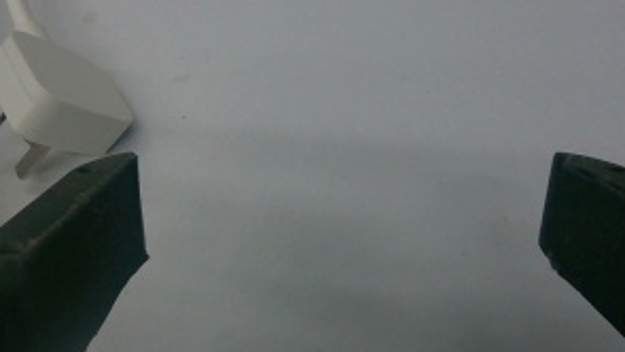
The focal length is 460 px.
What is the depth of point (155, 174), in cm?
15.0
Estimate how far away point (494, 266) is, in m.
0.123
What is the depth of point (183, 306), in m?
0.127
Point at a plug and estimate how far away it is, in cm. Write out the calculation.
Location: (66, 109)
Endpoints: (2, 42), (83, 153)
Apparent span = sqrt((83 - 2)**2 + (153 - 42)**2) = 137 px
Physical span ~ 4.1 cm
Depth = focal length * physical span / apparent span = 460 * 4.1 / 137 = 13.8 cm
